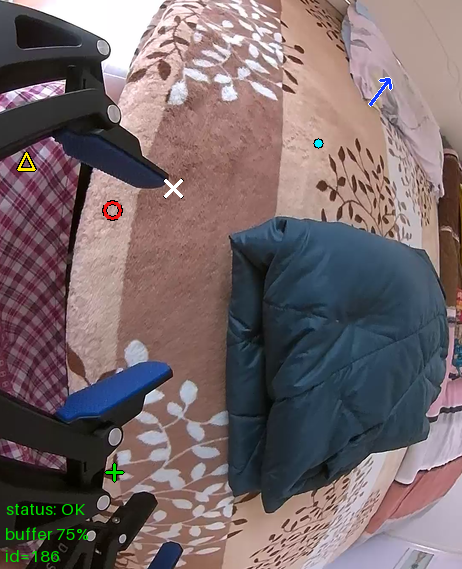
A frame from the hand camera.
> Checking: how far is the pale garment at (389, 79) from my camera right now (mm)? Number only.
368
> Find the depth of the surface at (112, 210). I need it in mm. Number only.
177
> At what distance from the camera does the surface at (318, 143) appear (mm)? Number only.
286
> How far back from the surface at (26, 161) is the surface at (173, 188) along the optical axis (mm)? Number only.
78
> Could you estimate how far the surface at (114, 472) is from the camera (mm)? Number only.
173
